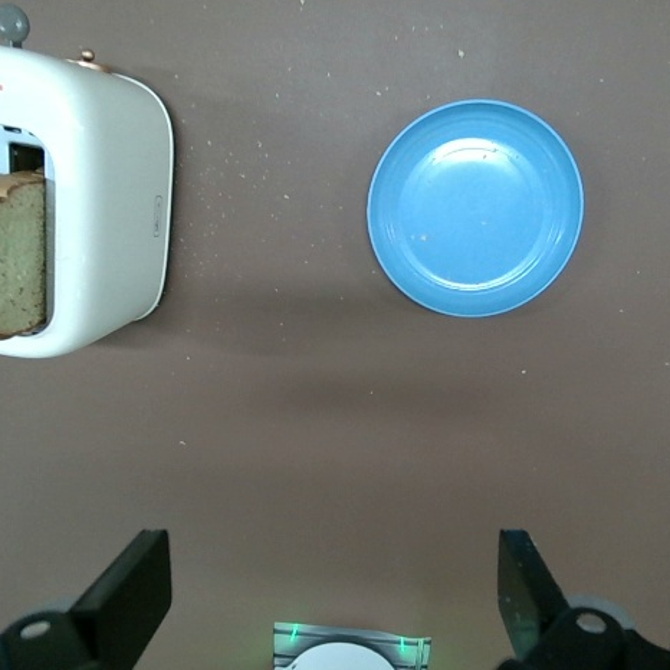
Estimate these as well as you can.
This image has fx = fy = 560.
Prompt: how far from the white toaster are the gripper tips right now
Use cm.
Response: 37.4 cm

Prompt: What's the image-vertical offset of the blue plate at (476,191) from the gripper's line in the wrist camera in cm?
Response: Up by 16.1 cm

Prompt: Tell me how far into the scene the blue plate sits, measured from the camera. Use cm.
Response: 52.5 cm

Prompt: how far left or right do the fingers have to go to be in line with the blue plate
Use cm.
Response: Right by 10.8 cm

